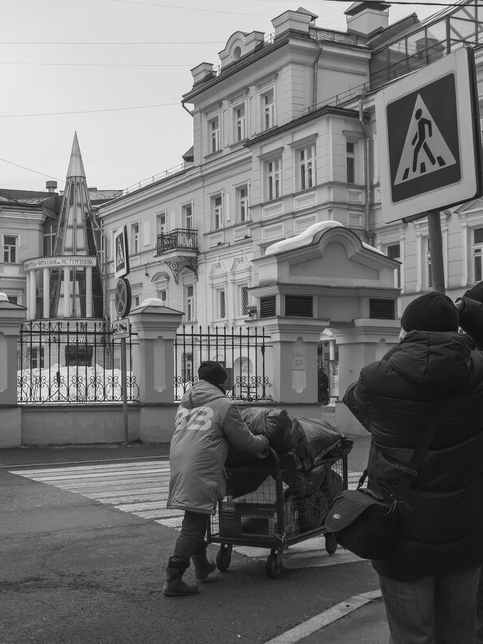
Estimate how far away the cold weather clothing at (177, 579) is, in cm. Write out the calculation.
Edges: (174, 556), (174, 597)
True size: about 27.7 cm
Size in pixels = 597 - 556 = 41 px
Focal length: about 880 px
Distance = focal length * true size / size in pixels = 880 * 27.7 / 41 = 594.5 cm
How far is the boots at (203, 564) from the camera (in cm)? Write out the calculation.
Edges: (196, 554), (210, 580)
True size: about 21.9 cm
Size in pixels = sqrt((210 - 196)^2 + (580 - 554)^2) = 30 px
Distance = focal length * true size / size in pixels = 880 * 21.9 / 30 = 642.4 cm
